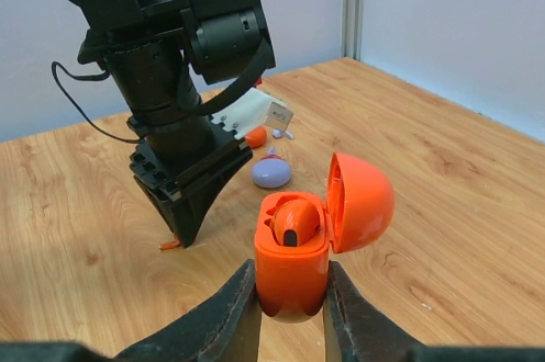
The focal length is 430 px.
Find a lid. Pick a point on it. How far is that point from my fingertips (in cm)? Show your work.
Where the fingertips would meet: pixel (293, 271), depth ≈ 14.9 cm
Lid: pixel (360, 191), depth ≈ 10.9 cm
Forward = object depth − fingertip depth = 10.9 − 14.9 = -4.0 cm
Right of the fingertips ≈ 1.9 cm
Down from the fingertips ≈ -2.6 cm
Total distance = √(forward² + right² + down²) = √((-4.0)² + 1.9² + (-2.6)²) = 5.1 cm
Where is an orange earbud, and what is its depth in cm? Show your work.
Position in the image: (295, 224)
Edge pixels: (270, 223), (320, 223)
Apparent size = 320 − 270 = 50 px
Actual size ≈ 1.3 cm
Depth = focal length × actual size / apparent size = 430 × 1.3 / 50 = 11.2 cm
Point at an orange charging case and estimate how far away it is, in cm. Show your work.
Position in the image: (355, 212)
Edge pixels: (258, 295), (367, 162)
Apparent size = √((367 − 258)² + (295 − 162)²) = 172 px
Actual size ≈ 4.7 cm
Depth = focal length × actual size / apparent size = 430 × 4.7 / 172 = 11.8 cm
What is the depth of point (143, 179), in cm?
38.1
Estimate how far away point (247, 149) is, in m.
0.41
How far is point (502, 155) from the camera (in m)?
0.58
